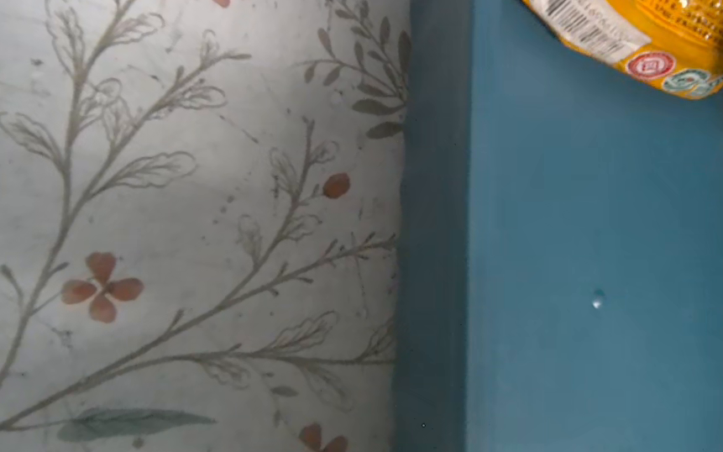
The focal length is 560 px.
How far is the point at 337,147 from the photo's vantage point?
6.04 inches

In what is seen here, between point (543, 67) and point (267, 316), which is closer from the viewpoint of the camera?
point (267, 316)

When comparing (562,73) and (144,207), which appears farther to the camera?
(562,73)

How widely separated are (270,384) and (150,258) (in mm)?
39

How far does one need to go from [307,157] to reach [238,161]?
0.056ft

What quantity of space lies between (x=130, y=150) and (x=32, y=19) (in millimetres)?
32

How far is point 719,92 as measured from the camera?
0.189 metres

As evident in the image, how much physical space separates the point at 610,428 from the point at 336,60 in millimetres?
129

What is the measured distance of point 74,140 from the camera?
5.36 inches

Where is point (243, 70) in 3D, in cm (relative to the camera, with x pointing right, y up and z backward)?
(-2.8, 3.6, -14.8)

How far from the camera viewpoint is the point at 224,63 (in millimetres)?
147

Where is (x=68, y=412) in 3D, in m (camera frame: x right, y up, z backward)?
(-0.059, -0.036, -0.131)

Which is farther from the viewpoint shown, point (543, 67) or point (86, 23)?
point (543, 67)

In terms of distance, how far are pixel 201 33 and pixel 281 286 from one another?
61mm

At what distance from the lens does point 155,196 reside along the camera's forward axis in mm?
140

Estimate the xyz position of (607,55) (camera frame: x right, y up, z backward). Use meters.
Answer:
(0.077, 0.050, -0.165)

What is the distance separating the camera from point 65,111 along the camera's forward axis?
136mm

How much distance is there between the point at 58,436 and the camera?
0.130 meters

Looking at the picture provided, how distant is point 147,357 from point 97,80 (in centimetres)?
5.9

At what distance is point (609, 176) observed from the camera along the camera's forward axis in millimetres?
172

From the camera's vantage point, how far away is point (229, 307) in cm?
14.2
